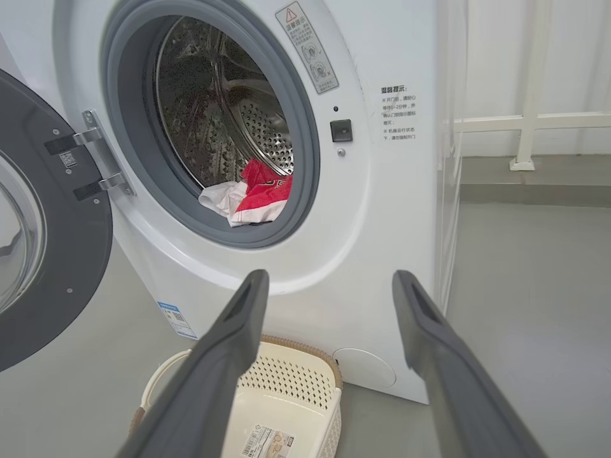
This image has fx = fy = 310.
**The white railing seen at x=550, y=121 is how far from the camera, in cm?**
101.8 centimeters.

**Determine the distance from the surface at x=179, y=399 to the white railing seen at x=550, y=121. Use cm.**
133.5 centimeters.

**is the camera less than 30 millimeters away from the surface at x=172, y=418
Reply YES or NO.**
NO.

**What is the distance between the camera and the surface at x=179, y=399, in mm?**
62 millimeters.

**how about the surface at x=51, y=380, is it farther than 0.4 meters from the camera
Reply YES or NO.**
YES.

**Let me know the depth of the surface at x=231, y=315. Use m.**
0.088 meters.

